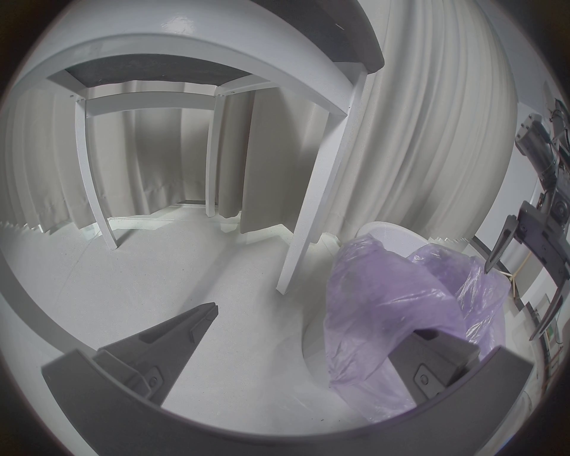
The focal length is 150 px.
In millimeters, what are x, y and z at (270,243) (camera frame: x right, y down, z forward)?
(-44, 46, 480)

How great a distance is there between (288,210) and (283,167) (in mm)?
140

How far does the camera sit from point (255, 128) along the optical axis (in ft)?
0.973

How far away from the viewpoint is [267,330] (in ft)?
0.878

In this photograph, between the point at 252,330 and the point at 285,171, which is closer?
the point at 252,330

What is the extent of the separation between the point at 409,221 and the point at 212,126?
0.917 meters

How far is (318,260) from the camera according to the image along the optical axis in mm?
470

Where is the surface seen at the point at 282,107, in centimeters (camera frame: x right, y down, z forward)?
(-0.4, -27.5, 29.1)

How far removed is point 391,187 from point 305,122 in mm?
358

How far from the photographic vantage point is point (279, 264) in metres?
0.417

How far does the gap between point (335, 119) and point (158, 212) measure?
596 millimetres

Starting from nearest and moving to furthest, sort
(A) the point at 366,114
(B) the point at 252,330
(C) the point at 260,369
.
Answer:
(C) the point at 260,369, (B) the point at 252,330, (A) the point at 366,114

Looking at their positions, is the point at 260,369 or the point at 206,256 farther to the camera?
the point at 206,256

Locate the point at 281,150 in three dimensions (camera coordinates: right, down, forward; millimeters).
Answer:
(-7, -200, 366)

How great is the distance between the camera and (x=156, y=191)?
398mm

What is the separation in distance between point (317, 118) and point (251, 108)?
170mm

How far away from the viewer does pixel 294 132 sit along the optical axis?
13.88 inches

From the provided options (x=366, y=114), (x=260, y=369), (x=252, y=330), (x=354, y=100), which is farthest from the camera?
(x=366, y=114)

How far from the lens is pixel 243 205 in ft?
1.338

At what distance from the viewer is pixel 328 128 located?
165 millimetres

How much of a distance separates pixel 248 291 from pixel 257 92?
1.438 feet

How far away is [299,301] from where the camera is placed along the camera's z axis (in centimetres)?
33.5
